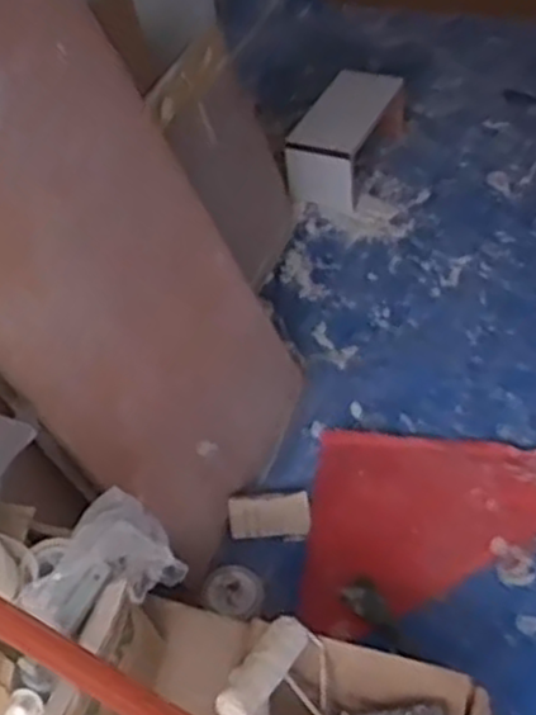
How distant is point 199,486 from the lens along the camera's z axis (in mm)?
1733

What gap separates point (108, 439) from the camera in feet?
5.115

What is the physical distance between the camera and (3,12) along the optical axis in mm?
1319

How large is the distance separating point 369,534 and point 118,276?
68.7 centimetres

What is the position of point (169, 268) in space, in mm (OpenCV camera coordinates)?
(-187, -168, 1684)

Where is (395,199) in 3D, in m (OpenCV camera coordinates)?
(0.331, -0.417, 2.416)

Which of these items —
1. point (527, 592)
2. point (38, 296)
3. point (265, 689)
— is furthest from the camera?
point (527, 592)

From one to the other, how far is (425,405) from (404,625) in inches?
20.05

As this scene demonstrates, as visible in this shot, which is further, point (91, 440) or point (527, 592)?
point (527, 592)

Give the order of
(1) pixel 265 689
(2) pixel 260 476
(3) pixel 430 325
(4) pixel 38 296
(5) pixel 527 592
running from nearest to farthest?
(1) pixel 265 689, (4) pixel 38 296, (5) pixel 527 592, (2) pixel 260 476, (3) pixel 430 325

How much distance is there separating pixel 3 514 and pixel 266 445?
0.797m

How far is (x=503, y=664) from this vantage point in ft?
5.243

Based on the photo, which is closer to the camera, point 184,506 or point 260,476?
point 184,506

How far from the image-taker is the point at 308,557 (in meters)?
1.736

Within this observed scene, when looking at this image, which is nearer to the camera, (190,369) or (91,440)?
(91,440)

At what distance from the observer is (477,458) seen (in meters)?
1.855

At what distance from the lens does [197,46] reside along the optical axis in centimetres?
215.2

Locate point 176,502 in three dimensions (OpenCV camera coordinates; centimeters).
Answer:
(-17.2, 26.7, 168.4)

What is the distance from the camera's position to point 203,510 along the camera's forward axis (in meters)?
1.732

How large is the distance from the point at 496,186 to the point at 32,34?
1.391 m

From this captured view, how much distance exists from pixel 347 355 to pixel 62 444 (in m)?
0.779

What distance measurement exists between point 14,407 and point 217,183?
82.2cm

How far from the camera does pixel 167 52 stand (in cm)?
210.1
